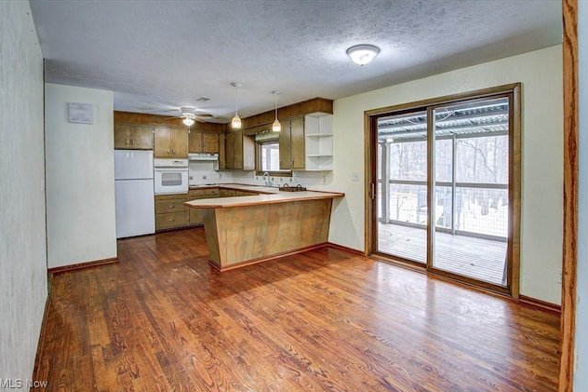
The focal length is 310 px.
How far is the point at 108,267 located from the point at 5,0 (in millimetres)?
3522

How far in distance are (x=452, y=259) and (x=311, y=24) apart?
3667 millimetres

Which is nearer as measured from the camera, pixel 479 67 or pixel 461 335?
pixel 461 335

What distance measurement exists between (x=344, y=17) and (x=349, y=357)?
2472 mm

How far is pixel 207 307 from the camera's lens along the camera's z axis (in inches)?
116

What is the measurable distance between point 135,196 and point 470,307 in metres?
5.64

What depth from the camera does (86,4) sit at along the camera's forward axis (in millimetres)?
2123

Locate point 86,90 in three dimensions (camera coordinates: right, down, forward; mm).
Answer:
(-2749, -1397, 4104)

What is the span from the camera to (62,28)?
8.15 feet

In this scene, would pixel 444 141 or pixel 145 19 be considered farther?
pixel 444 141

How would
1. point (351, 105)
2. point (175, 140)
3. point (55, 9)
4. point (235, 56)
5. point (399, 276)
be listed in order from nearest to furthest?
point (55, 9), point (235, 56), point (399, 276), point (351, 105), point (175, 140)

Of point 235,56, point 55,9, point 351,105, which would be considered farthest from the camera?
point 351,105

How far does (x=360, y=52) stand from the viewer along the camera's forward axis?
284cm

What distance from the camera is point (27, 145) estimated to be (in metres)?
2.06

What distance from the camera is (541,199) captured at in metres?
2.94

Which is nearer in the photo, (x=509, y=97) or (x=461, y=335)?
(x=461, y=335)

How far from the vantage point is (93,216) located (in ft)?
13.8

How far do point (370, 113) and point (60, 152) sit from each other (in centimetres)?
413

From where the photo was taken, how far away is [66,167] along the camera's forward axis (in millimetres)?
3954

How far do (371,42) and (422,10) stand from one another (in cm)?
57

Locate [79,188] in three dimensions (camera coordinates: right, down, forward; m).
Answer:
(-2.82, -0.10, 4.07)

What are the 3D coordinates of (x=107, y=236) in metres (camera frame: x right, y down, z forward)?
(-2.62, 0.56, 4.34)

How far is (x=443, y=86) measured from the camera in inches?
142
